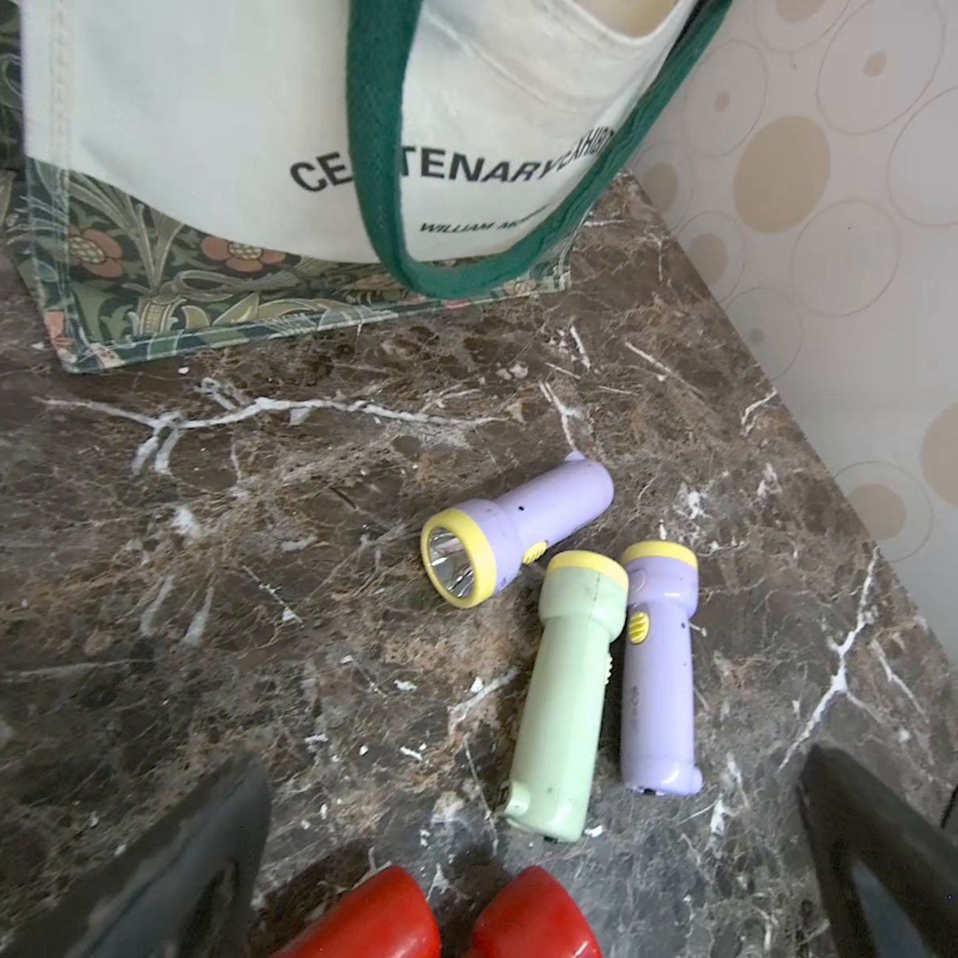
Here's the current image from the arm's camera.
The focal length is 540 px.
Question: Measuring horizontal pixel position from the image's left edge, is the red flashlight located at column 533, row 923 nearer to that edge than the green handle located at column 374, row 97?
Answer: no

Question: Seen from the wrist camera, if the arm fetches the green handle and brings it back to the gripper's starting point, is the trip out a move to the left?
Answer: yes

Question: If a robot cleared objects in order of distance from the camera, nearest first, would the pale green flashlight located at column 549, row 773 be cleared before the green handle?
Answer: no

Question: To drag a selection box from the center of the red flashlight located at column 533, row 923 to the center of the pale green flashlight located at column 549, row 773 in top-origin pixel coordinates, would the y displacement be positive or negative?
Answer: negative

